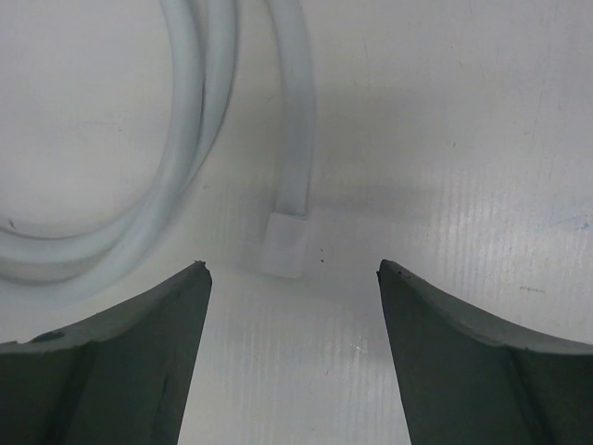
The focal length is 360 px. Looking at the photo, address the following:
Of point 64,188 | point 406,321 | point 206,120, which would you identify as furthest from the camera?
point 64,188

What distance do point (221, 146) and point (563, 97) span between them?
165 millimetres

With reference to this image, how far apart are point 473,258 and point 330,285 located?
0.071 meters

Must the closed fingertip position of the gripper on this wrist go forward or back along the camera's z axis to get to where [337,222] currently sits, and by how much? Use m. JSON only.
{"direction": "forward", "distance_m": 0.036}

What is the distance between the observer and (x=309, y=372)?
0.195 m

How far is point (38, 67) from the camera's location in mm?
214

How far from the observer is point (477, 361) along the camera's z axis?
0.225 feet

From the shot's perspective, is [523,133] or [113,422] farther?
[523,133]

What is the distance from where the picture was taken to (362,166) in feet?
0.592

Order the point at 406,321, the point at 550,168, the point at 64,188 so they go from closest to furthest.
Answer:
the point at 406,321 < the point at 550,168 < the point at 64,188

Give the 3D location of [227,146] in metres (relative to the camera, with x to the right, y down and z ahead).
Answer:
(-0.038, -0.044, 0.194)

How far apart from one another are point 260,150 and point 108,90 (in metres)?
0.098

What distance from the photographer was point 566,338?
6.64 inches

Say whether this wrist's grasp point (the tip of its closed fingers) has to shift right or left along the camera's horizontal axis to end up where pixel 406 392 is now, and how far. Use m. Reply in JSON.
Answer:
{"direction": "right", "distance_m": 0.036}

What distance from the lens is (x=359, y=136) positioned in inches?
7.06

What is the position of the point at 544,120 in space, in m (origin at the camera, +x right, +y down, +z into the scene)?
(0.113, -0.049, 0.163)

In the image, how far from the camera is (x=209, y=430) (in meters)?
0.211

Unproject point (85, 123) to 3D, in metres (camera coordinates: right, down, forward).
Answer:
(-0.124, -0.061, 0.210)

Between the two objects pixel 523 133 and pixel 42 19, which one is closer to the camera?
pixel 523 133

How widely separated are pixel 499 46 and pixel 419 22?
0.126 ft

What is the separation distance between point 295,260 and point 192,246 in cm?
5.9

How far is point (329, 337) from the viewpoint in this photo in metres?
0.191

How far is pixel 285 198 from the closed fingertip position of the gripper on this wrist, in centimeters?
5.2

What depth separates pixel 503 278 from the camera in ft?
0.565

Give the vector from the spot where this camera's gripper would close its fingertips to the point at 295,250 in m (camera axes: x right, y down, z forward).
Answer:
(0.000, -0.005, 0.041)

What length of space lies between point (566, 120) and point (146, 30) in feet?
0.709

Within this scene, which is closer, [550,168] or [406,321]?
[406,321]
